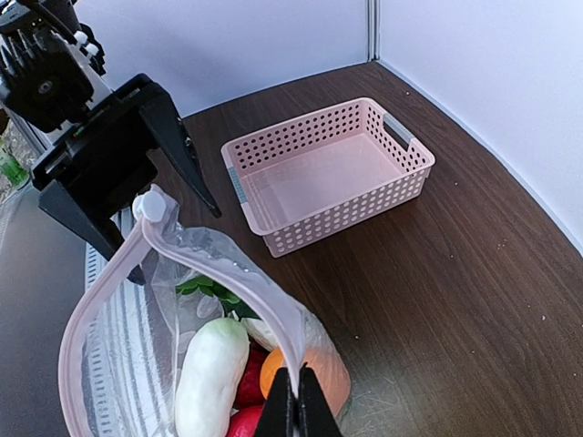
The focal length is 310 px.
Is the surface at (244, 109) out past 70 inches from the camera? no
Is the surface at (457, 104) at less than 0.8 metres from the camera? yes
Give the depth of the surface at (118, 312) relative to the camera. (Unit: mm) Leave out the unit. 427
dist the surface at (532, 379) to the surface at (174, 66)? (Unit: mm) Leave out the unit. 939
